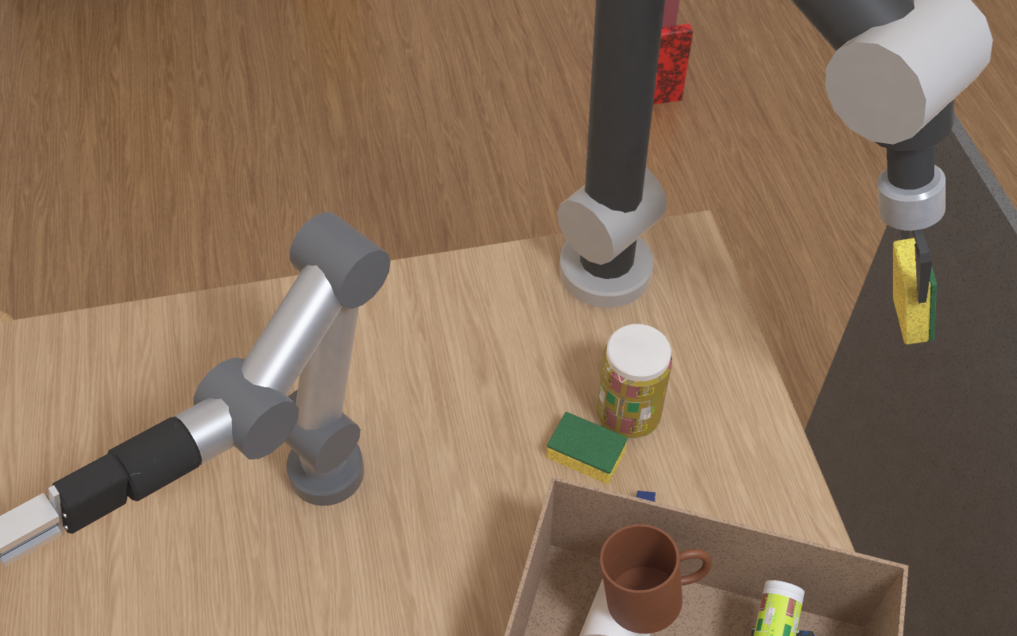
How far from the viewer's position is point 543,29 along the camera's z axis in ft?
11.054

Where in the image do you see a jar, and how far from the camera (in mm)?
[634, 380], 1423 mm

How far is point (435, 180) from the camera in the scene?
300.6 cm

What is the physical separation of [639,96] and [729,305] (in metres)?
0.413

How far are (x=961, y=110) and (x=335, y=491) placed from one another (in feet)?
7.867

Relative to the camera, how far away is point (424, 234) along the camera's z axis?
2.893 metres

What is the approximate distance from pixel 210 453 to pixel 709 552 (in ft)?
1.908

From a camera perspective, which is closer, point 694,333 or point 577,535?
point 577,535

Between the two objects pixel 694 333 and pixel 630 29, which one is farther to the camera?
pixel 694 333

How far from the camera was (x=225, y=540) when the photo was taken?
1446 mm

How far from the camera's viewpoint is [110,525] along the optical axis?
1.457 m

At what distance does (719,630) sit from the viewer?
4.506 feet

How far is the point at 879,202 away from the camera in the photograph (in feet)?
3.868

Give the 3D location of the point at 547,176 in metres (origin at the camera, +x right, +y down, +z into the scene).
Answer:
(0.101, -0.373, 3.016)

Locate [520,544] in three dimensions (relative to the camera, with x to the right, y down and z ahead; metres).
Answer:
(0.015, 0.285, 1.444)

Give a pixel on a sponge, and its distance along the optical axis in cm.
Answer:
(906,296), 121.9 cm

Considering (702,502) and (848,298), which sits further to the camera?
(848,298)

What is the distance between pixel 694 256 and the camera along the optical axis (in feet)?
5.663

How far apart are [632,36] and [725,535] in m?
0.576
